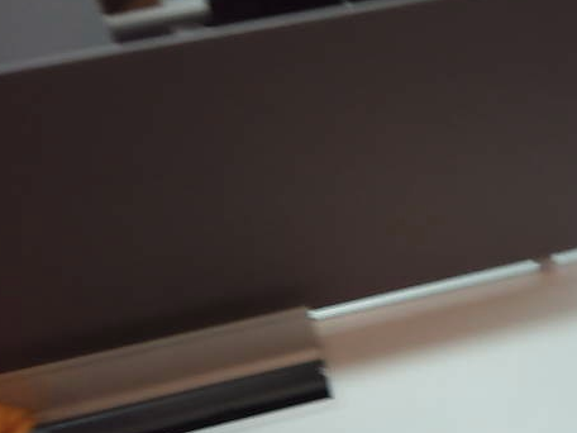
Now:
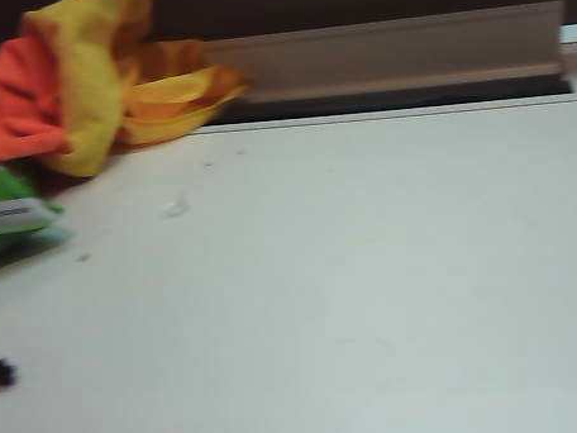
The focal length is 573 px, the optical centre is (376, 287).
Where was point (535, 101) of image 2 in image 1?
[302, 409]
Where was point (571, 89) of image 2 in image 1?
[329, 389]
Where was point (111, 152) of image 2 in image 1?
out of view
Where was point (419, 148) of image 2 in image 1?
out of view
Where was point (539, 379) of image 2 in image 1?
out of view
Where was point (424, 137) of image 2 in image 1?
out of view
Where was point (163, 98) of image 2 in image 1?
out of view
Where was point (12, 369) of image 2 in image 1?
out of view
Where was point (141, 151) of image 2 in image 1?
out of view
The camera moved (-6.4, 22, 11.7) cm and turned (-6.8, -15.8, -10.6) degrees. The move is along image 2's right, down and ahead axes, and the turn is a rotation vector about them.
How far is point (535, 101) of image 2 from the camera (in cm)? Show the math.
In image 1: (302, 409)
Lens distortion: small
Without the rotation = (302, 409) rotated by (6.8, 15.8, 10.6) degrees = (446, 338)
Shift in y = 338 - 101 = 237 px
Pixels from centre = 338 - 287 = 51 px
Depth = (focal length * move down - pixels from centre * move ahead) / shift = (573 * 22 - 51 * 11.7) / 237 = (12606 - 596.7) / 237 = 12009.3 / 237 = 50.7 cm
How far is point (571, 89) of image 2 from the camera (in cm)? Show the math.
In image 1: (329, 389)
Lens distortion: small
Without the rotation = (329, 389) rotated by (6.8, 15.8, 10.6) degrees = (476, 325)
Shift in y = 325 - 89 = 236 px
Pixels from centre = 325 - 287 = 38 px
Depth = (focal length * move down - pixels from centre * move ahead) / shift = (573 * 22 - 38 * 11.7) / 236 = (12606 - 444.6) / 236 = 12161.4 / 236 = 51.5 cm
